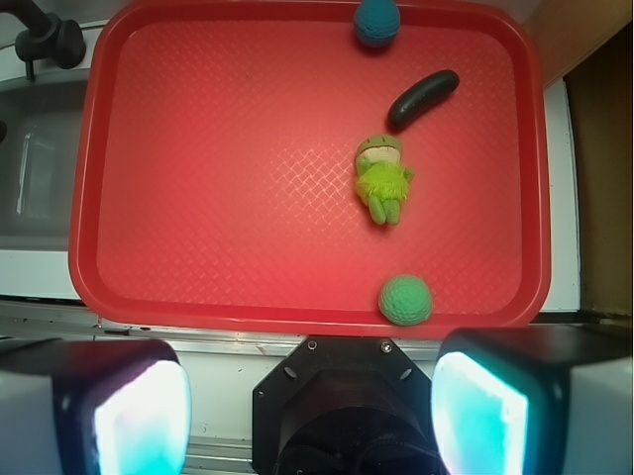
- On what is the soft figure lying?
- On the red tray
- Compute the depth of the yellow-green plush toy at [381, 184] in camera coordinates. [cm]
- 25.3 cm from the camera.
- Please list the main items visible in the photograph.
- The photograph shows a red tray, a blue ball, a green ball, a dark elongated object, a small green doll, part of a grey sink and parts of a gripper.
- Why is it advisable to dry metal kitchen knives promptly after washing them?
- Prompt drying helps to prevent rust and water spots from forming on the blades.
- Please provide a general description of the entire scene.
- A red tray with rounded corners holds a few small objects, including two balls, a dark elongated item and a soft green figure. Part of a grey sink with a dark faucet is visible to the left, and a wooden-looking surface appears at the upper right. The dark jaws of a gripper, with bright cyan-white glowing areas, extend into view at the bottom.
